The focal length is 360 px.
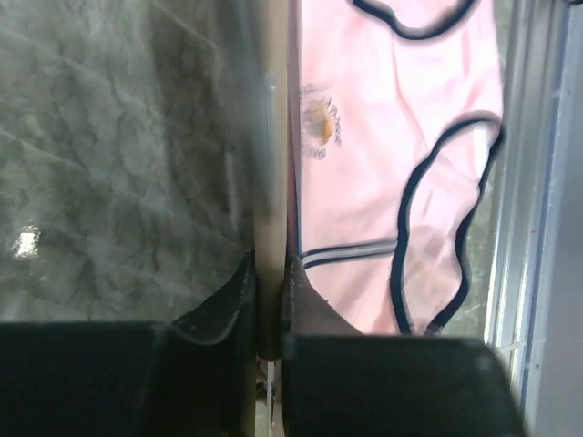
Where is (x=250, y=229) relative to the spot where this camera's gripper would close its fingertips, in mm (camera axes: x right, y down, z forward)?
(-14, -13, 24)

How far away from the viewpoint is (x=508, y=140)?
0.900 feet

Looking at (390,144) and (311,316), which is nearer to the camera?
(311,316)

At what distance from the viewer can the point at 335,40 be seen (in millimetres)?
187

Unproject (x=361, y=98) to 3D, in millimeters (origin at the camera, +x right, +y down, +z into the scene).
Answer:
(39, -68, 198)

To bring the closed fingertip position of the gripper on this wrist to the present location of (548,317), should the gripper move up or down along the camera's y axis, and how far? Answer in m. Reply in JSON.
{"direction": "down", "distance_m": 0.071}

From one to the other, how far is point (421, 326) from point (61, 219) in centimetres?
21.3

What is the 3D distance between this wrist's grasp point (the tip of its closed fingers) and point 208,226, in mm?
37

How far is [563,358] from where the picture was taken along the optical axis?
34.2 centimetres

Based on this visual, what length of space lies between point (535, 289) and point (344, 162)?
0.770 feet

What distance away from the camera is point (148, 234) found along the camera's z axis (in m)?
0.15

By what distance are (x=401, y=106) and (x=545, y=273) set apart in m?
0.22

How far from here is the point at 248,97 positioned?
16.7 centimetres

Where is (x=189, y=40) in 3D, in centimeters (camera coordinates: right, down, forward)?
(-4.3, -7.7, 15.2)

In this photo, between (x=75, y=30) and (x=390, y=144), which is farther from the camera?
(x=390, y=144)

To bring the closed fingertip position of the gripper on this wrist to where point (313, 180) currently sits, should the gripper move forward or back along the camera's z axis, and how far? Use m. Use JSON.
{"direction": "forward", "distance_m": 0.037}

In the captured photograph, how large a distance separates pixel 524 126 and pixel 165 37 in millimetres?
276

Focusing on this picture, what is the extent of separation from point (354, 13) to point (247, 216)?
125 millimetres

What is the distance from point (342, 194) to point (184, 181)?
0.280 ft

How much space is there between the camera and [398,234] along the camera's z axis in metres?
0.22

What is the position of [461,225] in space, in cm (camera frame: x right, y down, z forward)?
(11.9, 0.3, 24.6)

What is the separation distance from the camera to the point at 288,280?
111 millimetres

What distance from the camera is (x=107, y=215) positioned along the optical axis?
5.58 inches

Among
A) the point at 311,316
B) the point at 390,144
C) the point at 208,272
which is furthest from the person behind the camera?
the point at 390,144

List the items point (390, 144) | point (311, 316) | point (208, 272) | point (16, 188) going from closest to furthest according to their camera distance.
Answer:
point (311, 316) < point (16, 188) < point (208, 272) < point (390, 144)

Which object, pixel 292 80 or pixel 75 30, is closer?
pixel 75 30

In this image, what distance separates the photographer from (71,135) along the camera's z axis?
0.13m
